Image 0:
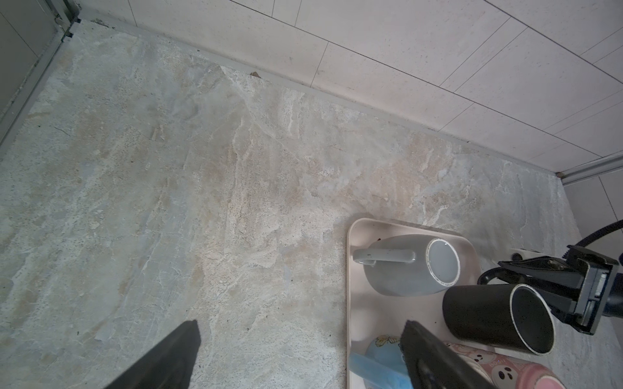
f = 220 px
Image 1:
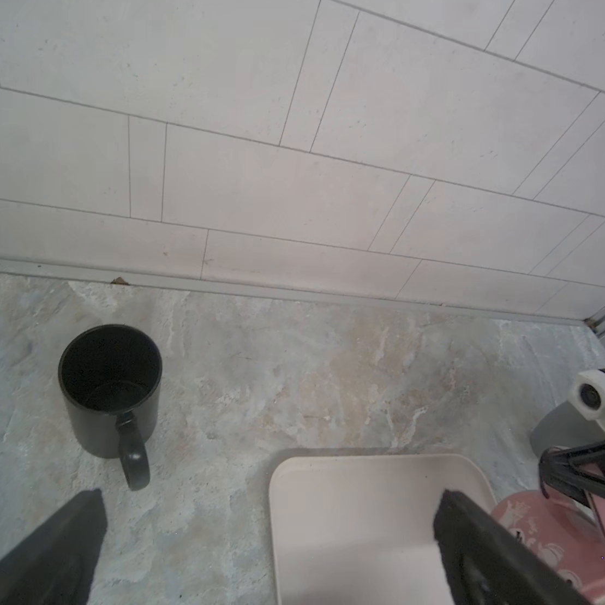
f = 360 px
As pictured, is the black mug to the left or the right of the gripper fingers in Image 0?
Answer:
right
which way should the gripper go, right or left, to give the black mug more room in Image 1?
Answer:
right
